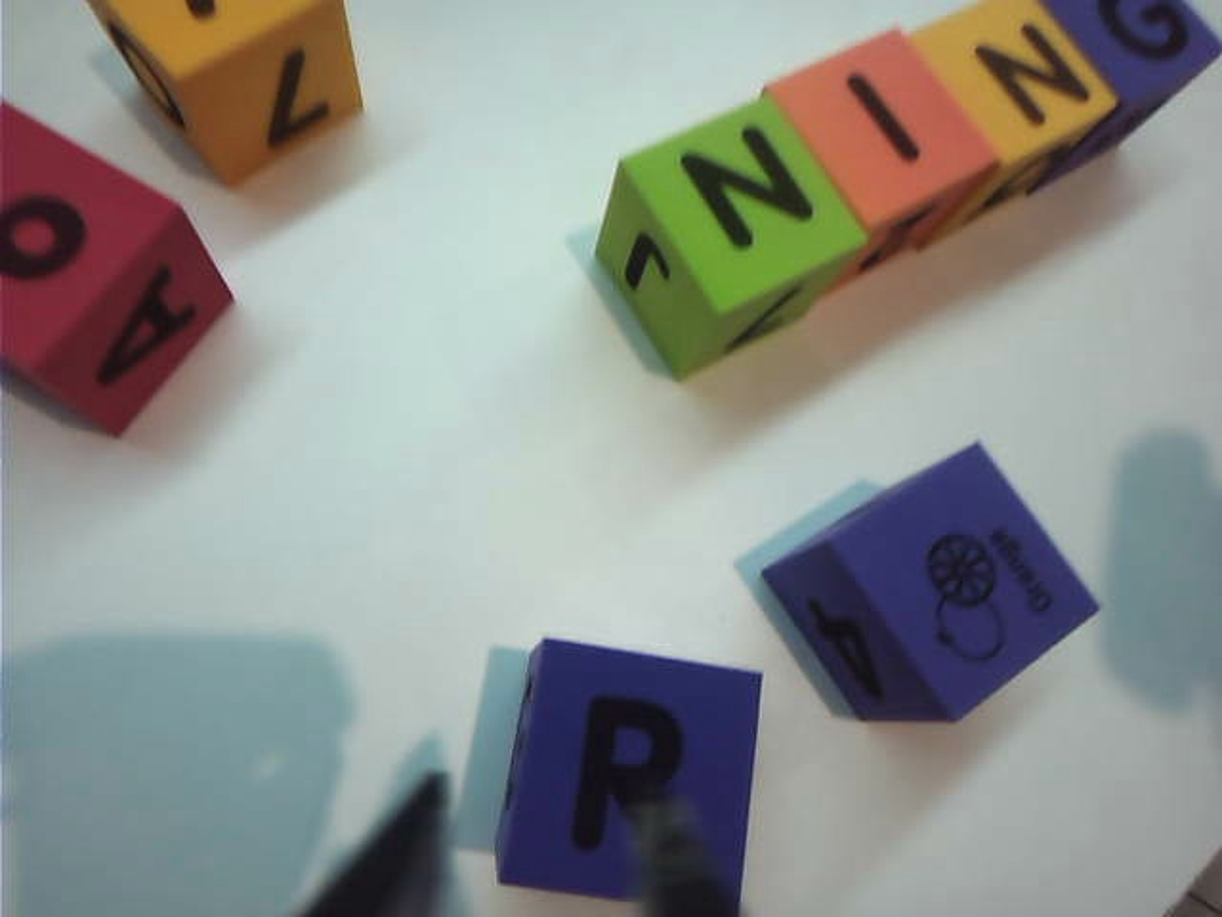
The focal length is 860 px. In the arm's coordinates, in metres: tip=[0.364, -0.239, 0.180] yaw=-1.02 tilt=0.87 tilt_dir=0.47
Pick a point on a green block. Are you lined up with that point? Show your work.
Green block: at (728, 228)
Going straight down, the gripper lands at: (532, 797)
Error right in the image ≈ 0.043 m
Error up in the image ≈ 0.140 m
Image right, in the arm's axes = (cos(yaw), sin(yaw)) = (cos(-1.02), sin(-1.02)) = (0.523, -0.852)
Image up, in the arm's axes = (-sin(yaw), cos(yaw)) = (0.852, 0.523)
Move = error right · image right + error up · image up = 0.043 · (0.523, -0.852) + 0.140 · (0.852, 0.523) = (0.142, 0.037) m
Goal = tip + move = (0.364, -0.239) + (0.142, 0.037) = (0.506, -0.202) m
Length of the move = √(0.142² + 0.037²) = 0.147 m
Lined up (within 0.02 m)? 0.147 ≥ 0.02, so no
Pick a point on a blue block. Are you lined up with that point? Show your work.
Blue block: at (613, 717)
Going straight down, the gripper lands at: (532, 797)
Error right in the image ≈ 0.017 m
Error up in the image ≈ 0.016 m
Image right, in the arm's axes = (cos(yaw), sin(yaw)) = (cos(-1.02), sin(-1.02)) = (0.523, -0.852)
Image up, in the arm's axes = (-sin(yaw), cos(yaw)) = (0.852, 0.523)
Move = error right · image right + error up · image up = 0.017 · (0.523, -0.852) + 0.016 · (0.852, 0.523) = (0.023, -0.006) m
Goal = tip + move = (0.364, -0.239) + (0.023, -0.006) = (0.387, -0.245) m
Length of the move = √(0.023² + (-0.006)²) = 0.024 m
Lined up (within 0.02 m)? 0.024 ≥ 0.02, so no
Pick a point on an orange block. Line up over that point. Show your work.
Orange block: at (892, 138)
Going straight down, the gripper lands at: (532, 797)
Error right in the image ≈ 0.091 m
Error up in the image ≈ 0.177 m
Image right, in the arm's axes = (cos(yaw), sin(yaw)) = (cos(-1.02), sin(-1.02)) = (0.523, -0.852)
Image up, in the arm's axes = (-sin(yaw), cos(yaw)) = (0.852, 0.523)
Move = error right · image right + error up · image up = 0.091 · (0.523, -0.852) + 0.177 · (0.852, 0.523) = (0.198, 0.015) m
Goal = tip + move = (0.364, -0.239) + (0.198, 0.015) = (0.562, -0.224) m
Length of the move = √(0.198² + 0.015²) = 0.199 m
Lined up before moving (within 0.02 m)? 0.199 ≥ 0.02, so no
